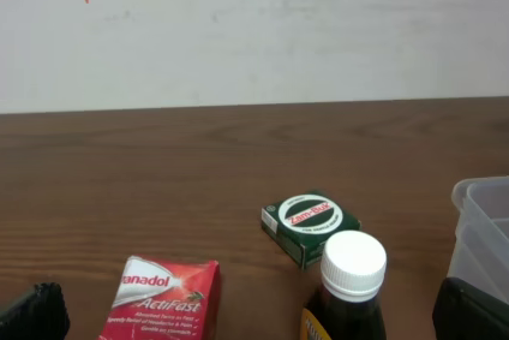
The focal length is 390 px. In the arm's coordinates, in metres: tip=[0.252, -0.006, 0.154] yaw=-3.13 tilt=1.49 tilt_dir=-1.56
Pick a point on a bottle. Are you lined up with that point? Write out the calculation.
Bottle: pixel (342, 338)
Where the gripper would land, going straight down: below the image
Error right in the image ≈ 0.052 m
Error up in the image ≈ 0.059 m
Image right, in the arm's axes = (cos(yaw), sin(yaw)) = (cos(-3.13), sin(-3.13)) = (-1.000, -0.012)
Image up, in the arm's axes = (-sin(yaw), cos(yaw)) = (0.012, -1.000)
Move = error right × image right + error up × image up = 0.052 × (-1.000, -0.012) + 0.059 × (0.012, -1.000) = (-0.051, -0.060) m
Goal = tip + move = (0.252, -0.006) + (-0.051, -0.060) = (0.201, -0.066) m
Distance to move = √((-0.051)² + (-0.060)²) = 0.079 m
Lined up (within 0.02 m)? 0.079 ≥ 0.02, so no
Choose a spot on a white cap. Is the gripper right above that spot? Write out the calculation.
White cap: pixel (353, 263)
Where the gripper would land, going straight down: below the image
Error right in the image ≈ 0.053 m
Error up in the image ≈ 0.067 m
Image right, in the arm's axes = (cos(yaw), sin(yaw)) = (cos(-3.13), sin(-3.13)) = (-1.000, -0.012)
Image up, in the arm's axes = (-sin(yaw), cos(yaw)) = (0.012, -1.000)
Move = error right × image right + error up × image up = 0.053 × (-1.000, -0.012) + 0.067 × (0.012, -1.000) = (-0.052, -0.068) m
Goal = tip + move = (0.252, -0.006) + (-0.052, -0.068) = (0.200, -0.074) m
Distance to move = √((-0.052)² + (-0.068)²) = 0.086 m
Lined up (within 0.02 m)? 0.086 ≥ 0.02, so no
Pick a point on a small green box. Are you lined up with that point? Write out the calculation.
Small green box: pixel (305, 218)
Where the gripper would land, going straight down: below the image
Error right in the image ≈ 0.055 m
Error up in the image ≈ 0.205 m
Image right, in the arm's axes = (cos(yaw), sin(yaw)) = (cos(-3.13), sin(-3.13)) = (-1.000, -0.012)
Image up, in the arm's axes = (-sin(yaw), cos(yaw)) = (0.012, -1.000)
Move = error right × image right + error up × image up = 0.055 × (-1.000, -0.012) + 0.205 × (0.012, -1.000) = (-0.053, -0.206) m
Goal = tip + move = (0.252, -0.006) + (-0.053, -0.206) = (0.199, -0.212) m
Distance to move = √((-0.053)² + (-0.206)²) = 0.213 m
Lined up (within 0.02 m)? 0.213 ≥ 0.02, so no
